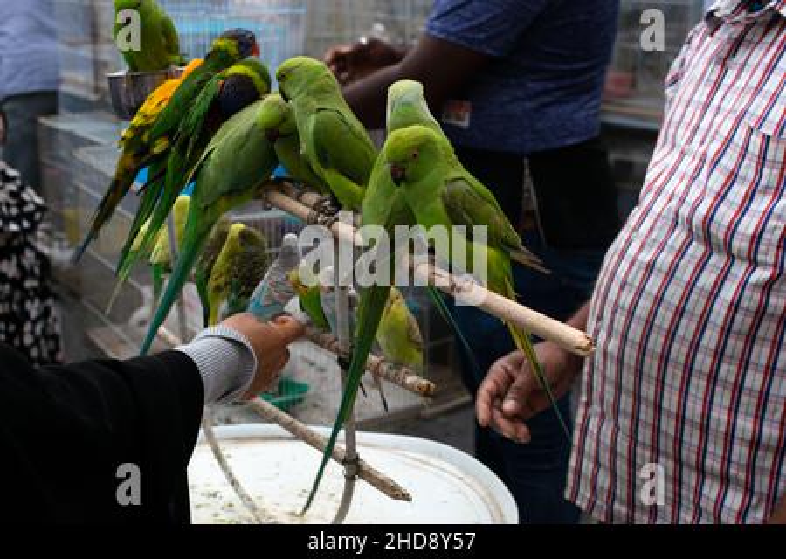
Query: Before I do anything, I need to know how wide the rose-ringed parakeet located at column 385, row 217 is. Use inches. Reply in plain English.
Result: From the image, the width of the rose-ringed parakeet located at column 385, row 217 is estimated at 3.4 in.
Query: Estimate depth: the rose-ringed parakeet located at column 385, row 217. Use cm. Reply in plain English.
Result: The camera sees the rose-ringed parakeet located at column 385, row 217 at a depth of 114.1 cm.
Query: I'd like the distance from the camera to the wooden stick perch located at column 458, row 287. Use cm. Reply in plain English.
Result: Measured from the camera, the wooden stick perch located at column 458, row 287 is 107.9 cm away.
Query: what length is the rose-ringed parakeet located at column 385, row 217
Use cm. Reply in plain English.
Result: The estimate for the length of the rose-ringed parakeet located at column 385, row 217 is 35.6 cm.
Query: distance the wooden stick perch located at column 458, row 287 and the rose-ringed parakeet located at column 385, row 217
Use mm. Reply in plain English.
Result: The vector from the wooden stick perch located at column 458, row 287 to the rose-ringed parakeet located at column 385, row 217 has a length of 101 mm.
